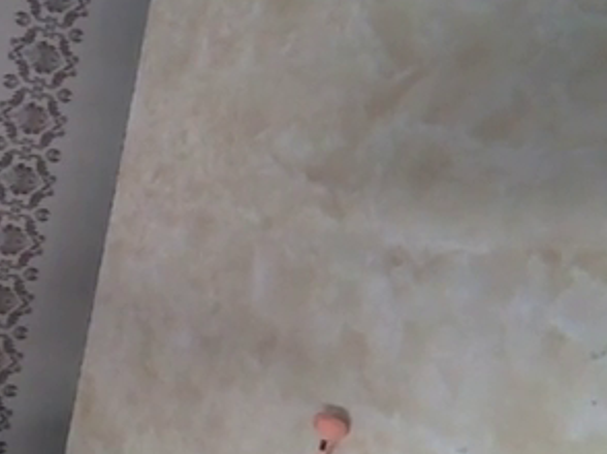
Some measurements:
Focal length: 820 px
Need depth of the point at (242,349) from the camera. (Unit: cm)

The depth is 55.7 cm.

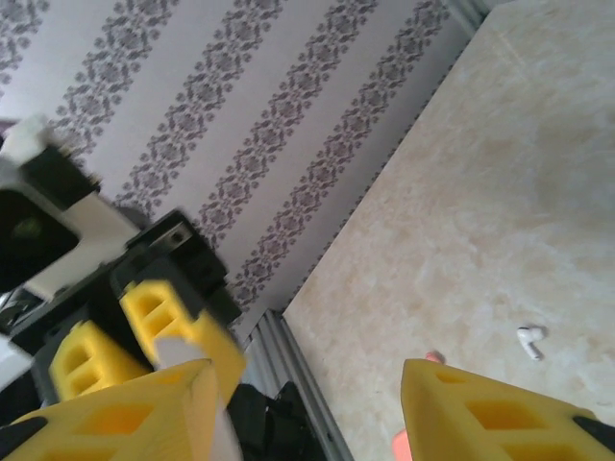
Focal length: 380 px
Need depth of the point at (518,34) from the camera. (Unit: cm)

The depth is 59.1 cm.

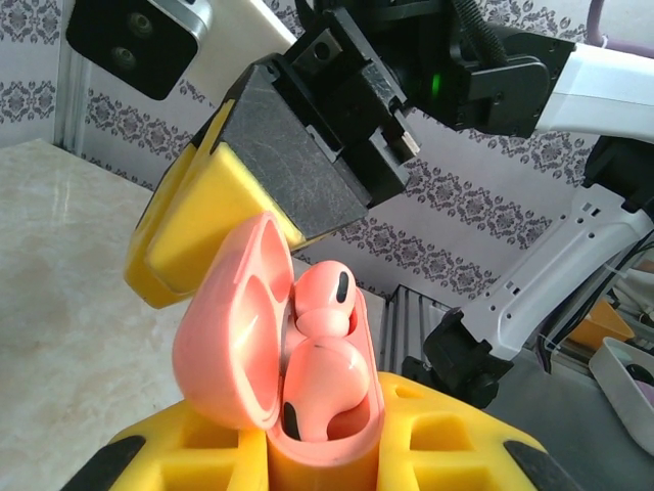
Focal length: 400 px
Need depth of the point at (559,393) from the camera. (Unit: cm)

The depth is 68.8 cm.

